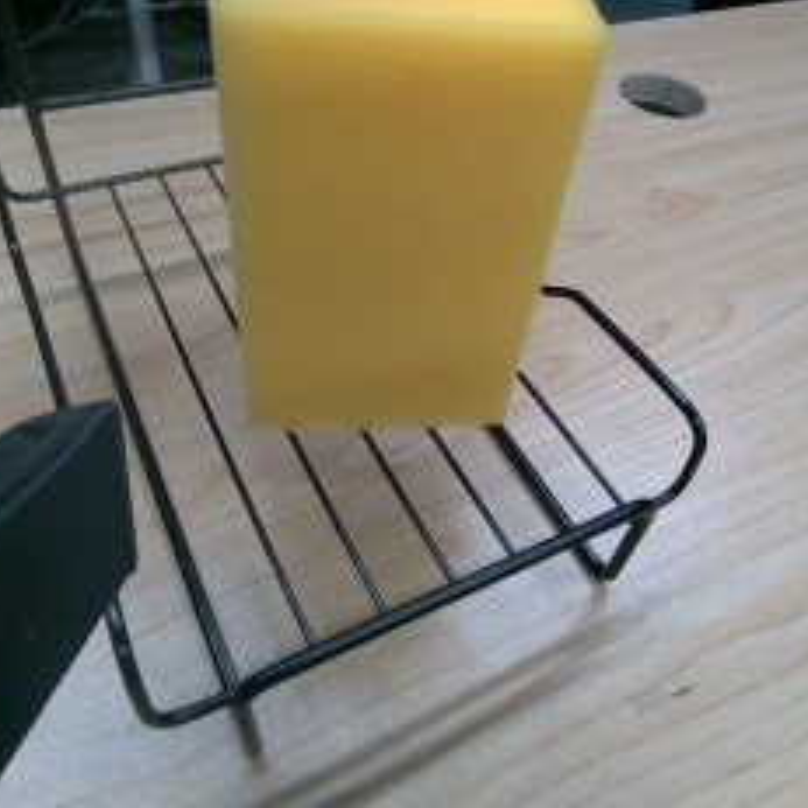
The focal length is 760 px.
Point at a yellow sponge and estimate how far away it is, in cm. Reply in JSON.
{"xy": [407, 75], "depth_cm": 13.2}
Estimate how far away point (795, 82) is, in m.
0.451
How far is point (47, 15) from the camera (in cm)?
155.4
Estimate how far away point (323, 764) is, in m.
0.182
